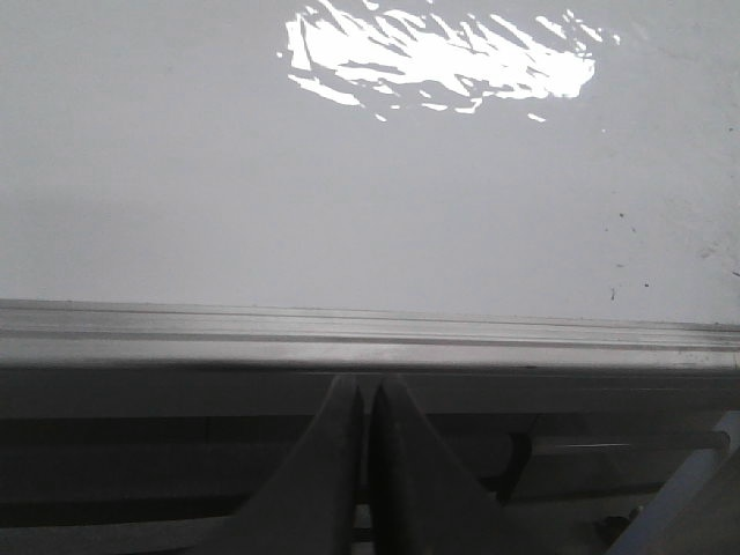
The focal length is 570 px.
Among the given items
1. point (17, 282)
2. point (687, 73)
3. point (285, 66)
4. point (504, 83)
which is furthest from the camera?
point (687, 73)

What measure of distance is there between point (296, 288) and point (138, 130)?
7.2cm

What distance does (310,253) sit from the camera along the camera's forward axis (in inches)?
7.71

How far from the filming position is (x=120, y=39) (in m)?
0.19

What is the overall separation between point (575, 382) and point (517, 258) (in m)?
0.05

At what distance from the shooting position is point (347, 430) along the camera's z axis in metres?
0.09

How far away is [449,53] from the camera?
0.22m

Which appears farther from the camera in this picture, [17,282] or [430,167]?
[430,167]

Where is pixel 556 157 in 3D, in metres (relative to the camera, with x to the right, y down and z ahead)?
(0.073, -0.038, 0.225)

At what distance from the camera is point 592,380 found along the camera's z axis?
0.713ft

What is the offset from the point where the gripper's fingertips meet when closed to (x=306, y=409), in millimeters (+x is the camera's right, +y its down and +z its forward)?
(-21, 19, 76)

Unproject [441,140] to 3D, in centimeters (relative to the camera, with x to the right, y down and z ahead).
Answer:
(2.6, -4.3, 21.3)

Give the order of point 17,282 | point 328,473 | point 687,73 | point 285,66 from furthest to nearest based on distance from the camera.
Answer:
point 687,73 → point 285,66 → point 17,282 → point 328,473

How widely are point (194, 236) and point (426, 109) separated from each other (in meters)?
0.10

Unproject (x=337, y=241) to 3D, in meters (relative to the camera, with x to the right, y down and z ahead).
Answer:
(-0.012, -0.005, 0.199)

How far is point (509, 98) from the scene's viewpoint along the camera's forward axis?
222mm

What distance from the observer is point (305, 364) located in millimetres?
177

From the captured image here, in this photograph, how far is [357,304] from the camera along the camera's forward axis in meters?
0.20

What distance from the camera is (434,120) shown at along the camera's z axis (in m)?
0.21

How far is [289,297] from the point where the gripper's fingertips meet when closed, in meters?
0.08

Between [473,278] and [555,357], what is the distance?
0.137ft

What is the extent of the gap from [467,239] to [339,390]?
0.393ft

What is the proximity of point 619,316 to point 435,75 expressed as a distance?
117mm

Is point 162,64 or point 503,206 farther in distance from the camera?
point 503,206

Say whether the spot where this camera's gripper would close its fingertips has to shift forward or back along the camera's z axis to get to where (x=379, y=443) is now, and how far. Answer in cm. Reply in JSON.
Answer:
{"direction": "back", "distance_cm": 2.1}

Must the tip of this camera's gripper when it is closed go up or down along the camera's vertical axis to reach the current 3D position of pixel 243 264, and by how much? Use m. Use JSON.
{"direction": "up", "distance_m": 0.030}
